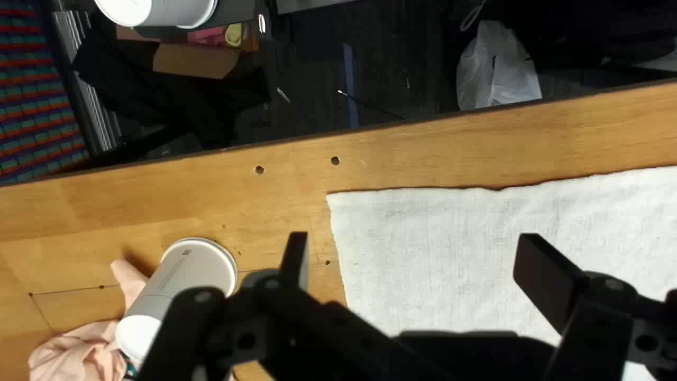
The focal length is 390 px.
Question: Estimate, in the real 3D scene, the distance from point x=121, y=119 to point x=603, y=155.
Answer: Roughly 139.4 cm.

Question: i need the depth for point x=599, y=285
Answer: Roughly 11.5 cm.

Question: Is point x=146, y=212 or is point x=136, y=88 the farther one from the camera?
Answer: Point x=136, y=88.

Question: Distance from point x=307, y=126 to point x=599, y=285?
Answer: Roughly 119.9 cm.

Question: Which lies at the greater depth: point x=307, y=126 or point x=603, y=155?
Answer: Point x=307, y=126.

